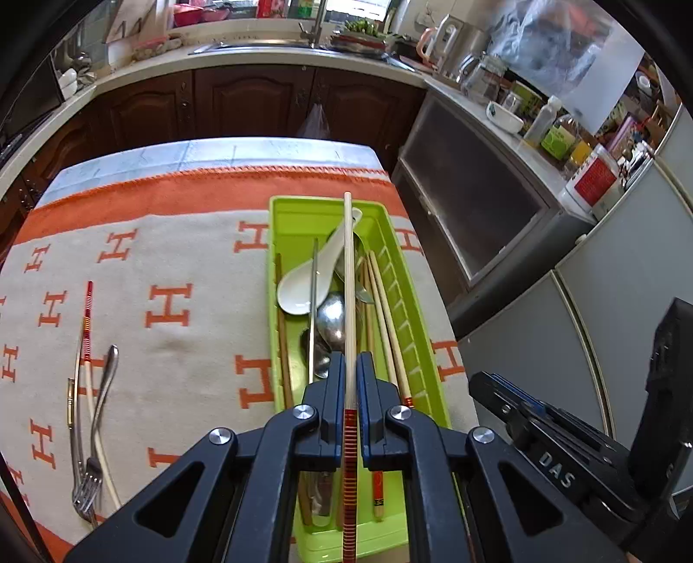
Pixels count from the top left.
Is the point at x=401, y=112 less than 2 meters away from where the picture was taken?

Yes.

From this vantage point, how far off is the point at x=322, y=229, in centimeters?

27.5 centimeters.

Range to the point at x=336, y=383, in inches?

3.8 inches.

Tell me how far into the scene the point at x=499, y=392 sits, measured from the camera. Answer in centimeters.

13.5 centimeters.

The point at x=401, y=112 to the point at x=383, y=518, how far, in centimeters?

102.2 centimeters.

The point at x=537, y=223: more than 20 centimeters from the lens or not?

Yes.

